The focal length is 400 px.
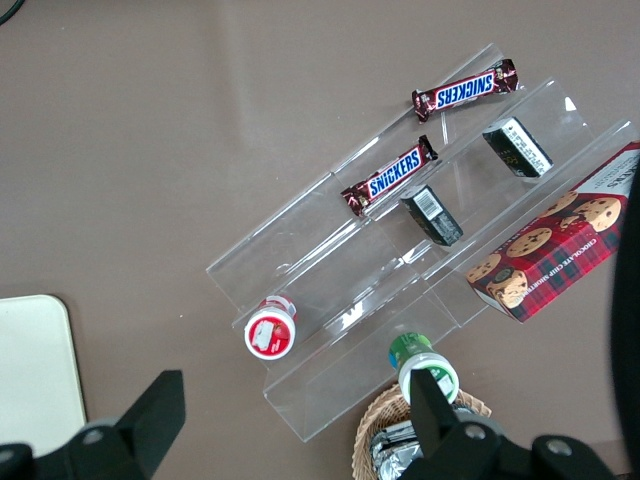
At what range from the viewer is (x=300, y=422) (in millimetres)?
511

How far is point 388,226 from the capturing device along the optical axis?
596 mm

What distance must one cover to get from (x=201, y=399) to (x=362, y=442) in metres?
0.250

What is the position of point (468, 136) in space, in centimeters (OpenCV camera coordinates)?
(20.1, -14.2, 56.3)

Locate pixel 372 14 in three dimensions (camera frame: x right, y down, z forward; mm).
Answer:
(65, -313, 561)

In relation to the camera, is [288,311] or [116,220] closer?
[288,311]

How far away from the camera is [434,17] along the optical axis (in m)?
0.563

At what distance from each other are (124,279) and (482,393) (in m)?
0.570

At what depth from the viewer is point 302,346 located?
1.920 ft

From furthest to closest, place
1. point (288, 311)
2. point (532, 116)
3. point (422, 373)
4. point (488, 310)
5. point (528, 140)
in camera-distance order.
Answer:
point (488, 310) → point (532, 116) → point (288, 311) → point (528, 140) → point (422, 373)

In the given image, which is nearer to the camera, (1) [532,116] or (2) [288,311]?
(2) [288,311]

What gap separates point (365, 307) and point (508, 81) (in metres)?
0.347

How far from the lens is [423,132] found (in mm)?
572

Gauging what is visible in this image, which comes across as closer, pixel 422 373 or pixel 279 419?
pixel 422 373

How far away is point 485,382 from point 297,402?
0.990 ft

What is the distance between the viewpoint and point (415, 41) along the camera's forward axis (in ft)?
1.857

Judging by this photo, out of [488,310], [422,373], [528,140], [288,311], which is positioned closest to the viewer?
[422,373]

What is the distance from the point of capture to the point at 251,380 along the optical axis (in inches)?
24.00

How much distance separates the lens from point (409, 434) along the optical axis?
0.566m

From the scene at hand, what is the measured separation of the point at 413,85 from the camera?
0.573 meters

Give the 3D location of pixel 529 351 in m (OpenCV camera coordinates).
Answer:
(0.311, 0.175, 0.611)

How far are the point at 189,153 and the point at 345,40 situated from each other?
0.275m

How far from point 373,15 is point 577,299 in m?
0.514
